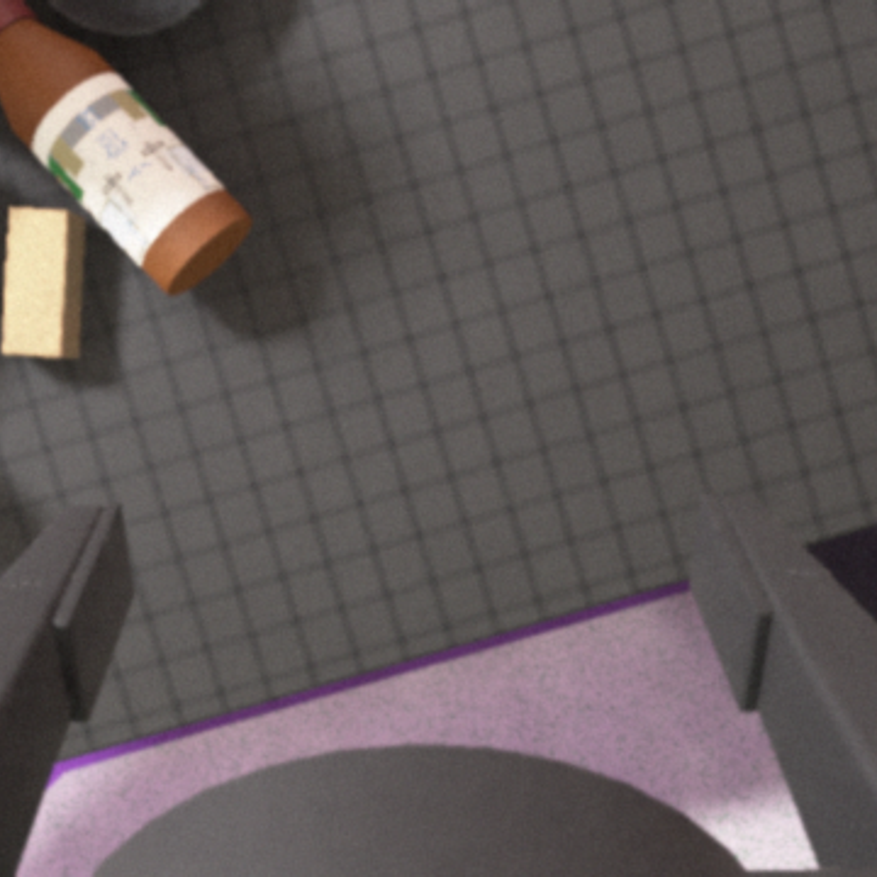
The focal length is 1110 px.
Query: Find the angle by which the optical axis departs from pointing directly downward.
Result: 3 deg.
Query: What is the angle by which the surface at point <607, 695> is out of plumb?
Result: 0 deg.
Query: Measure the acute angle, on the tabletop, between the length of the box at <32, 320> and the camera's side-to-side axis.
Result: 86 deg.
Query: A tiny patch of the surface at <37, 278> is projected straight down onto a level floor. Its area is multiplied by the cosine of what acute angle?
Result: 0 deg.
